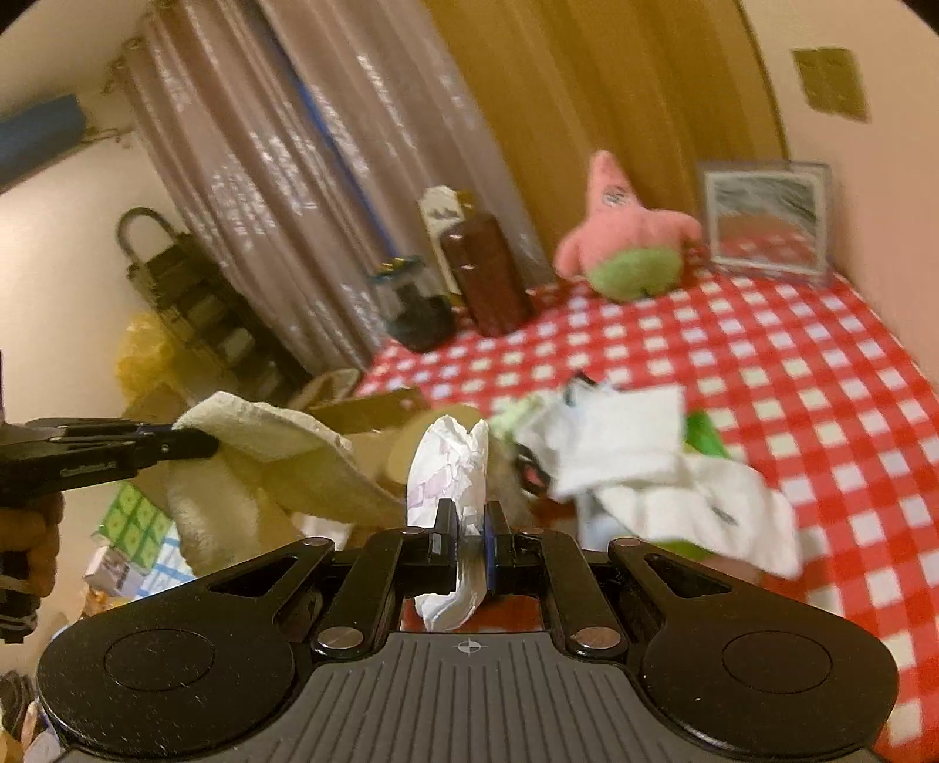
Prompt: Trimming one side off the image so that the cream terry cloth near (x=279, y=465) stays in, which side goes, the left or right?
Response: right

Prompt: To find the pink starfish plush near (x=627, y=247) in the image after spotting the brown canister near (x=477, y=253), should I look right or left?
Response: right

Prompt: If the brown canister near (x=477, y=253) slid into the pink starfish plush near (x=627, y=247), which way would the pink starfish plush near (x=627, y=247) get knocked from the camera's view, left or right?
Response: right

